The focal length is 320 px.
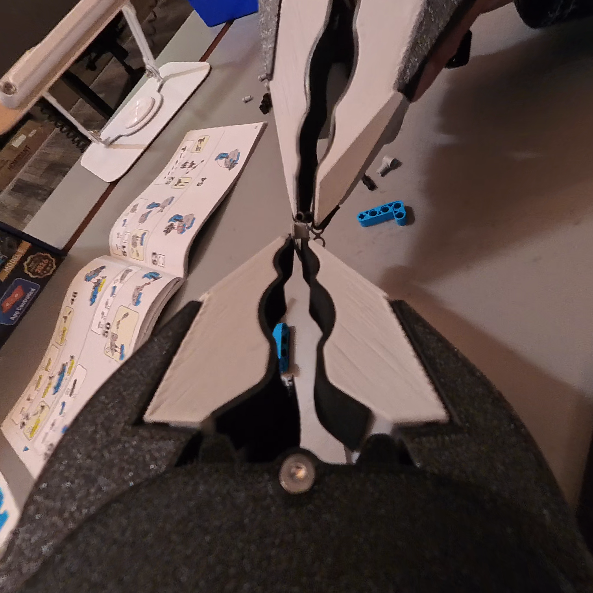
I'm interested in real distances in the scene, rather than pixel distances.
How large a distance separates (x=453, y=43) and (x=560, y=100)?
121mm

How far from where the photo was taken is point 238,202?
289 millimetres

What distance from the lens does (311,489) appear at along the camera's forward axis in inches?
2.14

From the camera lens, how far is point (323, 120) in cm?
14.1

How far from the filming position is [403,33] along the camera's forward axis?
10.3cm

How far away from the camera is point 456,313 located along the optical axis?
0.170 metres

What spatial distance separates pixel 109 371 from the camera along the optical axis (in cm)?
26.8

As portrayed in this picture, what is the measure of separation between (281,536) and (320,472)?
10 mm

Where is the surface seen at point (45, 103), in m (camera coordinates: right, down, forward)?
(-1.177, -0.911, 1.430)

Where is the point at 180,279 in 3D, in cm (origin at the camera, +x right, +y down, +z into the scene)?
(-10.0, -1.6, 27.7)

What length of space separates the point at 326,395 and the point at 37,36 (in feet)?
1.470

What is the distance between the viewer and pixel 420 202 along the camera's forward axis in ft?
0.669

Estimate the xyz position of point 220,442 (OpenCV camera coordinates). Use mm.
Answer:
(-14, 27, 62)

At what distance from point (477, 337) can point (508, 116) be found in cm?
15.1

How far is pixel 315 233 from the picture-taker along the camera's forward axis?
0.174 meters

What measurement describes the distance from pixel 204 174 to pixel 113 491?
0.321 m

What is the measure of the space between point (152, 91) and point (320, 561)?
0.603 meters

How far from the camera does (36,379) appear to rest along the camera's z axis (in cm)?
31.6
